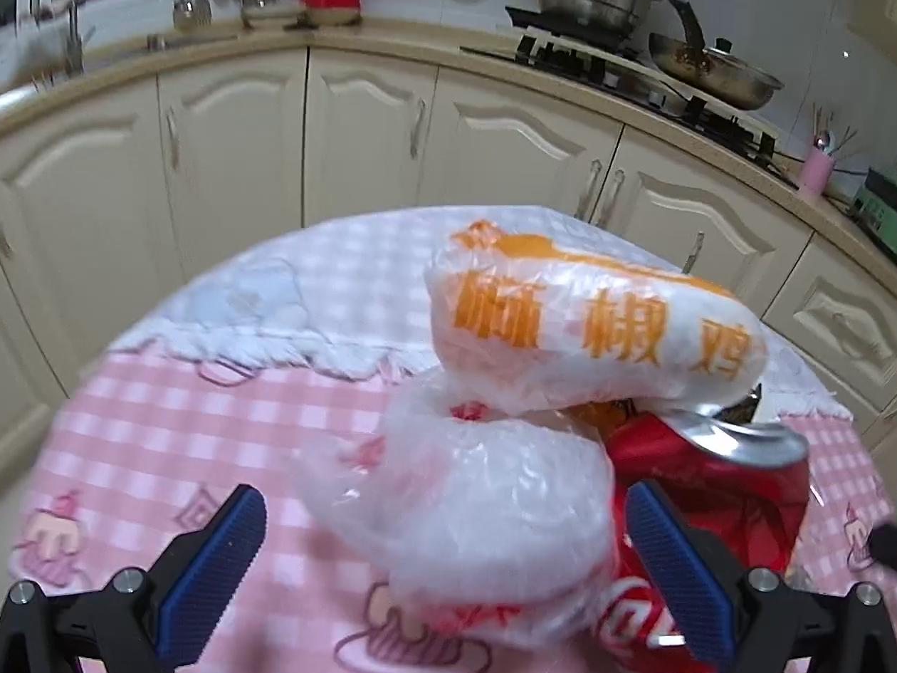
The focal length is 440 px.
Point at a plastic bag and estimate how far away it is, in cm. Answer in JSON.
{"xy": [537, 325], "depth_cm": 11.6}
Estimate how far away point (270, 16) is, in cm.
103.6
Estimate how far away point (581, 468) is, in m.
0.108
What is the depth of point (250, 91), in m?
0.830
